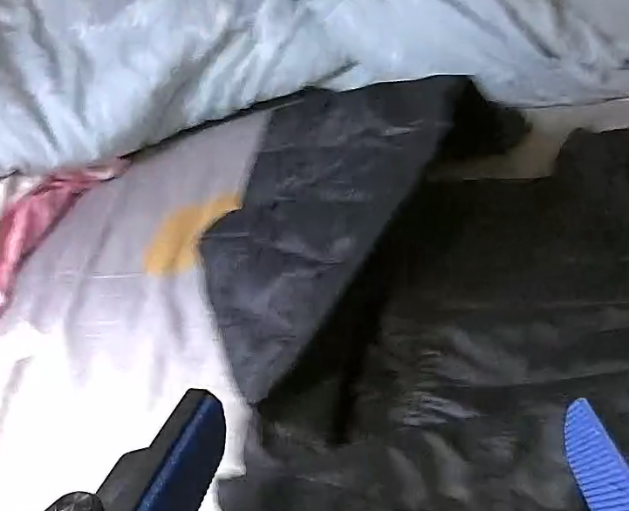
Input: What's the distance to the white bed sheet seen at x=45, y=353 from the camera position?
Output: 14.8 in.
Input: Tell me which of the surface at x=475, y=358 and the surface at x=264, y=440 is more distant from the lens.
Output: The surface at x=475, y=358.
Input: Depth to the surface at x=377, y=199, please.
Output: 11.8 in.
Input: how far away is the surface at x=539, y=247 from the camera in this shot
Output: 12.4 in.
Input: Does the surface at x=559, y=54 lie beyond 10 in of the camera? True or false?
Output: True.
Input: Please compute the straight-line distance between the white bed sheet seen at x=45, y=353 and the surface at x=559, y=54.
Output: 22.0 in.
